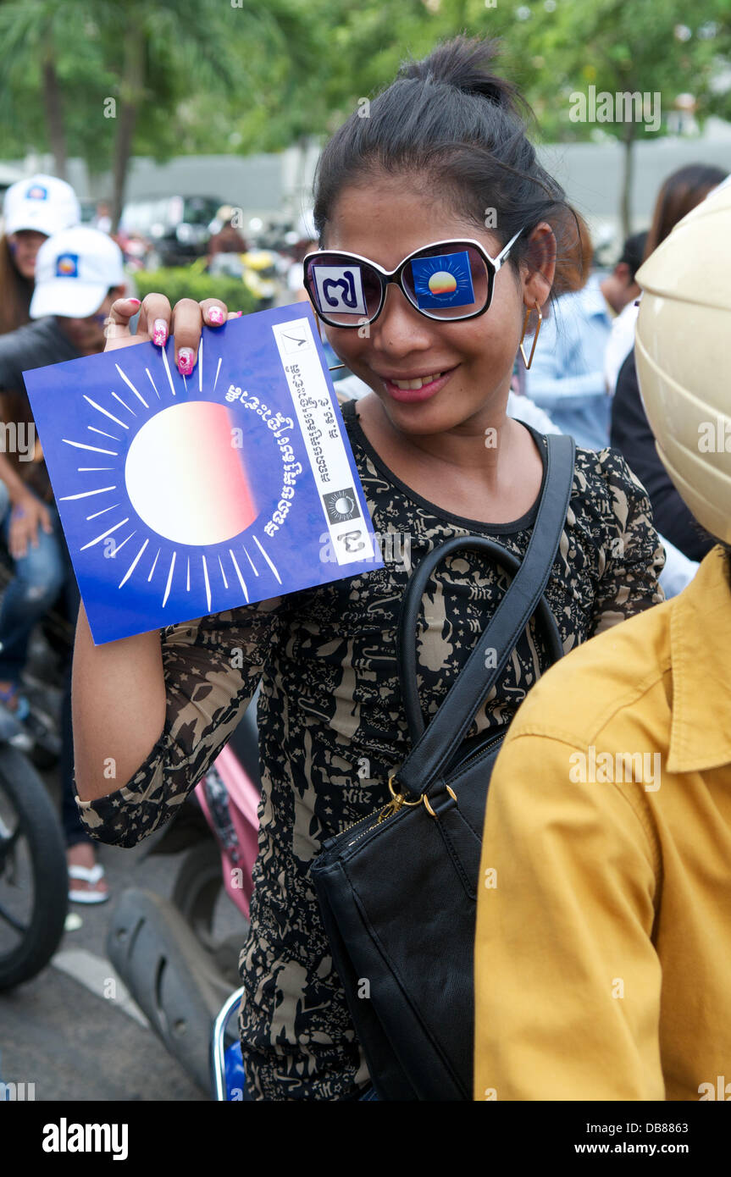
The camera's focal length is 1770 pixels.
Question: Planning a pinch grasp: is the white baseball cap at (75, 273) narrower than the 1ft finger gap? Yes or no?
Answer: yes

Question: How far away does the black shoulder bag sit from the point where this was shot? Round it.
Answer: 4ft

Question: Which is more close to camera, the white baseball cap at (75, 273) or the dark sunglasses at (416, 275)?
Answer: the dark sunglasses

